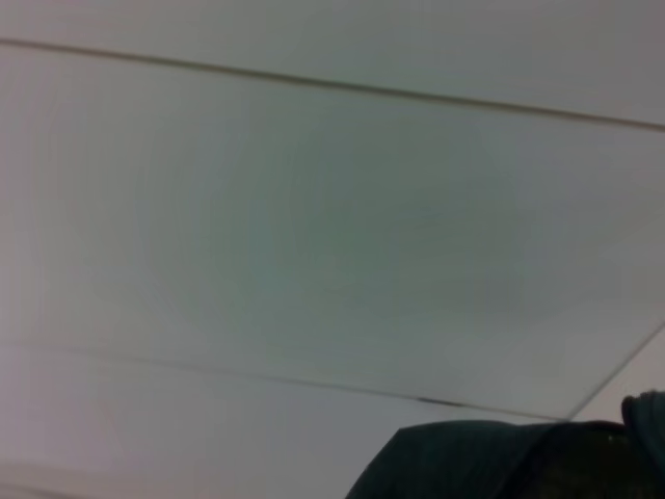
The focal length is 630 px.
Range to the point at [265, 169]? 38.4 cm
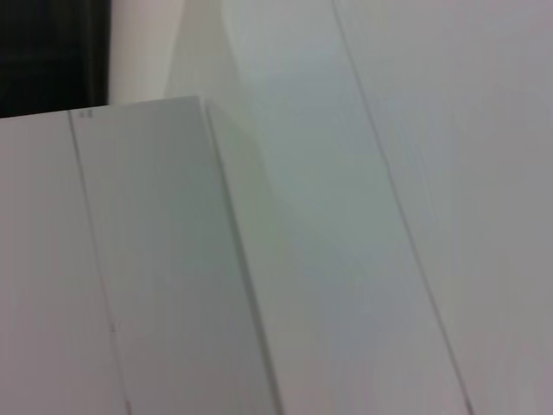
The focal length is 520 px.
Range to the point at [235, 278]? 142.3 cm
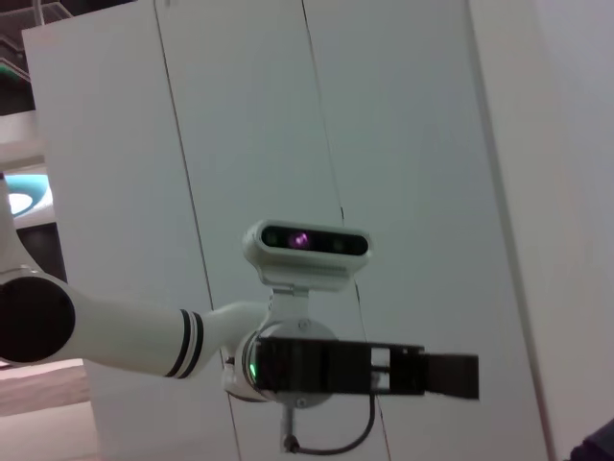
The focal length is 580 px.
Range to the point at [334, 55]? 141.5 cm
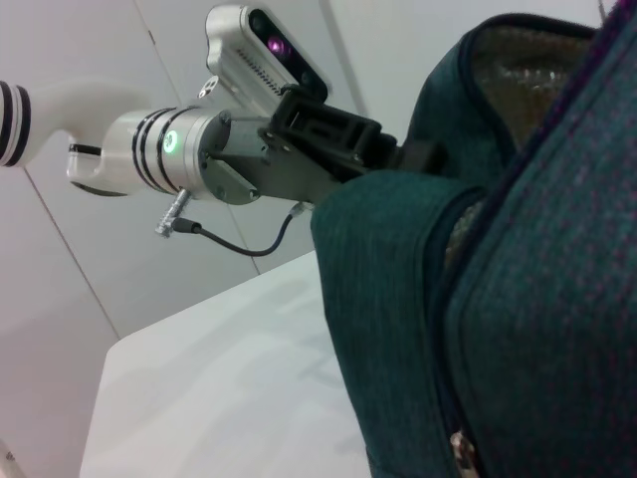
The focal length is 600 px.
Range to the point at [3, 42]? 122.3 cm
